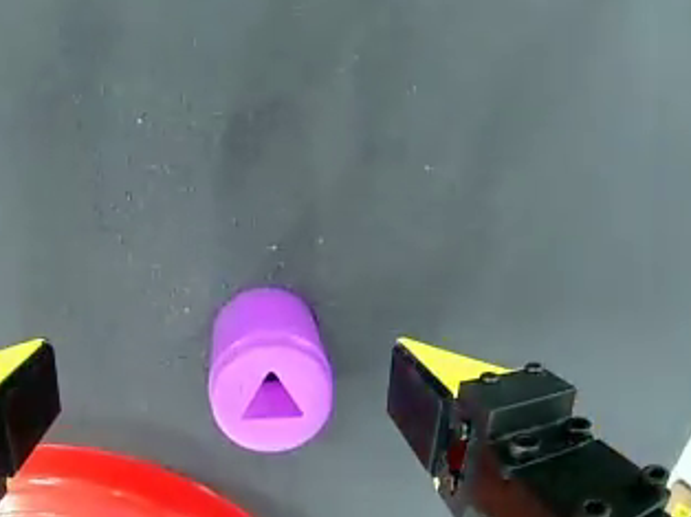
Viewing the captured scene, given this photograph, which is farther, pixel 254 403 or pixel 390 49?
pixel 390 49

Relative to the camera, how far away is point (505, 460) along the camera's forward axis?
65 millimetres

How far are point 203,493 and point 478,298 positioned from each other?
12.7cm

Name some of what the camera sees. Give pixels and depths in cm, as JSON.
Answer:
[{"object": "worktop", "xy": [223, 3], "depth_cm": 13.8}]

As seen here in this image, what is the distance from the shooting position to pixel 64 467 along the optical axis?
140mm

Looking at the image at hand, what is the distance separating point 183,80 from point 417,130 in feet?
0.27

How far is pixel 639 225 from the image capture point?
0.590ft

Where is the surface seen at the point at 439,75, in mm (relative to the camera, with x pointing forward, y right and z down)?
(155, 35, -63)

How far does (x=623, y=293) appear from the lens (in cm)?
18.3

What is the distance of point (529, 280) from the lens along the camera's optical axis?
172mm

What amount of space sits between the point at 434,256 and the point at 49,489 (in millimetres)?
165

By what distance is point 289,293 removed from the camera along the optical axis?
155 millimetres

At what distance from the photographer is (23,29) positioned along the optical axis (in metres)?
0.12

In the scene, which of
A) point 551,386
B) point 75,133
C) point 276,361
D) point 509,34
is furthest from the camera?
point 509,34

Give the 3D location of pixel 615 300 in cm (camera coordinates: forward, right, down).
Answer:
(18.2, 12.1, 2.3)

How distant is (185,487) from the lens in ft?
0.52

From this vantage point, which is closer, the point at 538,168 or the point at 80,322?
the point at 80,322

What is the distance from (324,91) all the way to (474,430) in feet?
0.38
